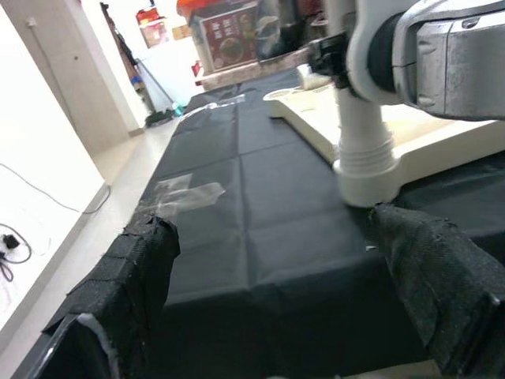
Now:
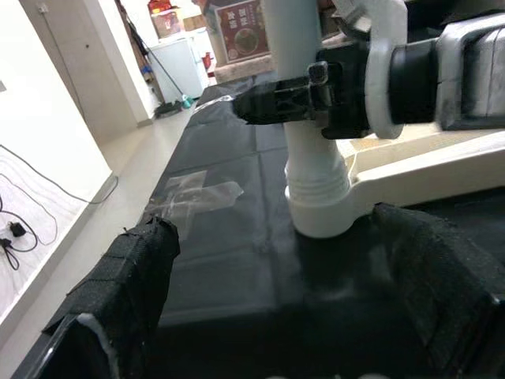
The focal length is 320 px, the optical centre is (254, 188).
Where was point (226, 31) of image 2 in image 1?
[212, 41]
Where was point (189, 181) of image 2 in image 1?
[176, 184]
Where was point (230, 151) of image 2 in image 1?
[213, 155]
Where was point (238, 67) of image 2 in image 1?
[224, 75]
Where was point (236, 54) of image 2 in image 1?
[222, 63]
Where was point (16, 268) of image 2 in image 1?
[11, 279]
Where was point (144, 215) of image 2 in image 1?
[134, 216]
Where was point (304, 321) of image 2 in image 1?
[274, 298]
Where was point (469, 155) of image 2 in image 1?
[418, 149]
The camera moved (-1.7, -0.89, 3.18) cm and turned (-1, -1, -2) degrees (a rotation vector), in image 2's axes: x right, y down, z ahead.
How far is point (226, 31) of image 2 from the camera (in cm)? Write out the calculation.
In image 1: (212, 41)
Lens distortion: small
Without the rotation = (212, 41) rotated by (1, 1, 2) degrees = (223, 33)
Shift in x = 223 - 226 = -3 px, too small to triangulate
Depth by eye ≈ 119.0 cm
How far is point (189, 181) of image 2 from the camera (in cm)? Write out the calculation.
In image 1: (176, 184)
Lens distortion: small
Without the rotation = (176, 184) rotated by (1, 1, 2) degrees = (182, 176)
Shift in x = 182 - 189 = -7 px, too small to triangulate
Depth by eye ≈ 42.7 cm
